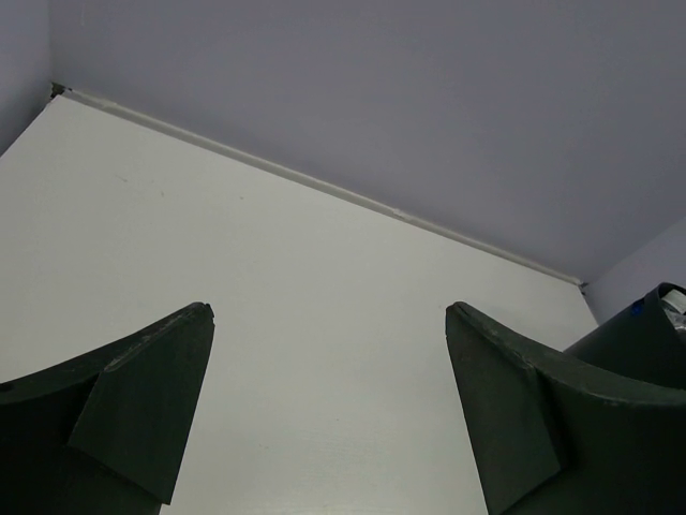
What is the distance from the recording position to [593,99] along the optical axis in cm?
69.5

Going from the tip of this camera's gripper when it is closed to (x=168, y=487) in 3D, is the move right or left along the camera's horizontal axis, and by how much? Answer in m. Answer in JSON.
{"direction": "left", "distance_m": 0.042}

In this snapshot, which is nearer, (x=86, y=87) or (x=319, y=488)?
(x=319, y=488)

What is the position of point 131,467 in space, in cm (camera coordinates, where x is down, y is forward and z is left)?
(4.5, 9.3, 4.8)

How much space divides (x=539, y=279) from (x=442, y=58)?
53.5 cm

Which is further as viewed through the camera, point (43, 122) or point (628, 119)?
point (628, 119)

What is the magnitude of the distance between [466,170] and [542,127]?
0.147 m

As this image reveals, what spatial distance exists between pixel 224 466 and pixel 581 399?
15.92 inches

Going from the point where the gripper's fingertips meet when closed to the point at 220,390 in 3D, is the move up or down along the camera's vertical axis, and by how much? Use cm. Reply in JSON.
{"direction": "down", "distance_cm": 11.8}

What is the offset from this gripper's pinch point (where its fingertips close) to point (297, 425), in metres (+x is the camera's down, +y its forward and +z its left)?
(0.161, 0.309, 0.047)

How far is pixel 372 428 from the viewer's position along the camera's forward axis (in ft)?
1.637

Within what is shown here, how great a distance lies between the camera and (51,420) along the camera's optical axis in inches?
2.65

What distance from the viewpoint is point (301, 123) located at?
71.9 centimetres

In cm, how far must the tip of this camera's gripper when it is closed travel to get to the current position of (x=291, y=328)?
39.9

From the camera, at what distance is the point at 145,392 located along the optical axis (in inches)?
3.88

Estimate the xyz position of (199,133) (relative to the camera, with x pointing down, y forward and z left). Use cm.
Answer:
(-22.6, 72.7, 25.4)

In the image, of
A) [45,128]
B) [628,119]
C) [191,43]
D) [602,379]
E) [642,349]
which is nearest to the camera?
[602,379]

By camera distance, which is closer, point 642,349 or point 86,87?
point 642,349

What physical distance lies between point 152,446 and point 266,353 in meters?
0.404

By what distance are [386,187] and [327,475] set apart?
0.542 metres

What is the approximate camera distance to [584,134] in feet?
2.441

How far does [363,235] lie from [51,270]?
45.6 centimetres

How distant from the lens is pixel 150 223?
21.42 inches

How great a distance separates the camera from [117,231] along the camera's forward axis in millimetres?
514

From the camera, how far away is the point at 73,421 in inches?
2.87

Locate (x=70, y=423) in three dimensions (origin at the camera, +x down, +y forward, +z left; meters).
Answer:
(0.028, 0.072, 0.048)

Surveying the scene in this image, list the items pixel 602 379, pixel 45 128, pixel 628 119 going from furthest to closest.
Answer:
1. pixel 628 119
2. pixel 45 128
3. pixel 602 379
